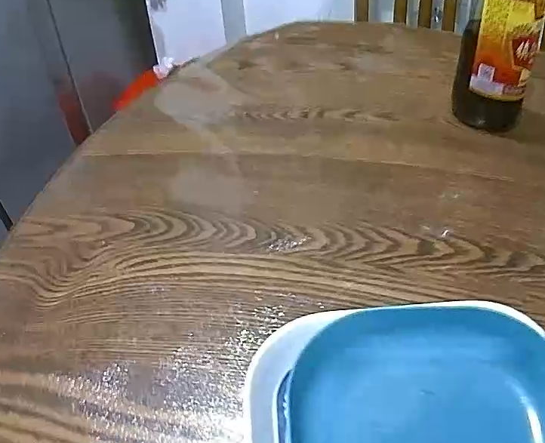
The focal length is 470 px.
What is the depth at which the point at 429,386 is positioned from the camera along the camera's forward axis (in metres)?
0.190

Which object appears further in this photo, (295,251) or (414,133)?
(414,133)

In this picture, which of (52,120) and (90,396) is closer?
(90,396)

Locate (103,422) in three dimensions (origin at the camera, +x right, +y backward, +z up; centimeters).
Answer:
(-8.8, -20.6, -9.6)

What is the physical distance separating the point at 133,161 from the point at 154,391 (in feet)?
0.696

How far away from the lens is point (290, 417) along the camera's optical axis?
17.0cm

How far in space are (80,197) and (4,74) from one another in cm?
88.6

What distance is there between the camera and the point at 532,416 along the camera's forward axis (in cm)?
16.7

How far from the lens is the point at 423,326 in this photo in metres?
0.197

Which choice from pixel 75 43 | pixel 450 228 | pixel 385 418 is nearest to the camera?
pixel 385 418

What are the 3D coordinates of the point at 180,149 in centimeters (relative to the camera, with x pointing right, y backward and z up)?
(-7.5, -37.5, 6.1)

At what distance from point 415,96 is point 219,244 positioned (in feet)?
0.820

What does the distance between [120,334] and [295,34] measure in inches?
17.50

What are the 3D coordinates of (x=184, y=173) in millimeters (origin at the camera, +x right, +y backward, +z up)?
(-66, -348, 37)

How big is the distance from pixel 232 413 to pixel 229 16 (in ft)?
4.335

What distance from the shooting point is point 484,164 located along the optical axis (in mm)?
335

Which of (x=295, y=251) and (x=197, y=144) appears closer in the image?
(x=295, y=251)

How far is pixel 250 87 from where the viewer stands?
0.448m

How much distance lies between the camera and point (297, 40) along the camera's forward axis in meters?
0.536

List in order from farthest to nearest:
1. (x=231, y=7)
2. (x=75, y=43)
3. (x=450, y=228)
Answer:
(x=231, y=7)
(x=75, y=43)
(x=450, y=228)

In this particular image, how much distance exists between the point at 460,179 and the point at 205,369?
8.82 inches

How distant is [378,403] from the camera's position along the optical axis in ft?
0.613

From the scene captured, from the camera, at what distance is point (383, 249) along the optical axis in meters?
0.274
